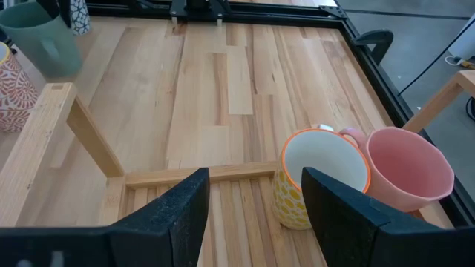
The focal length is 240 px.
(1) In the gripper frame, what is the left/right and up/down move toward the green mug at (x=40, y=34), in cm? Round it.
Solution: left 31 / up 7
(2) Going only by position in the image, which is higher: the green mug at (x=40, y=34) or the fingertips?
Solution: the green mug at (x=40, y=34)
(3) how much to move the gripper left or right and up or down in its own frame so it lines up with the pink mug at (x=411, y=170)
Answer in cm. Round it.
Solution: right 20 / down 8
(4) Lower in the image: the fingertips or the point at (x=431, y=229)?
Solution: the point at (x=431, y=229)
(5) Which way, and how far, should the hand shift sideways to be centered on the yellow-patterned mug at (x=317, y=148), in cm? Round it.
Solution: right 8
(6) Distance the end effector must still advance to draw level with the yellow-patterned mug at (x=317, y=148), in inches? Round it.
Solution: 6
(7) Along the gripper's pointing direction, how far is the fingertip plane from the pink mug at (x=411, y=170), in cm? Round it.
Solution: 15
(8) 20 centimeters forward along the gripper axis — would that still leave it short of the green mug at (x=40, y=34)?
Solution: yep
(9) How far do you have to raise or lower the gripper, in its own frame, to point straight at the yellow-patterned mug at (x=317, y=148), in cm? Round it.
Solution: down 5
